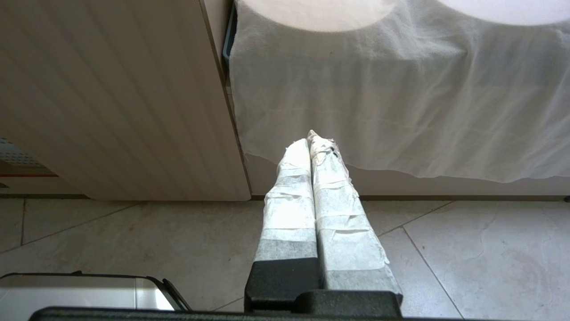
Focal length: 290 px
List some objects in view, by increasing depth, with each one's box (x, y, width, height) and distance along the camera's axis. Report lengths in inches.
- white cloth: [230, 0, 340, 182], 15.7 in
- blue plastic tray: [223, 3, 14, 66], 15.8 in
- beige cabinet door: [0, 0, 250, 200], 16.2 in

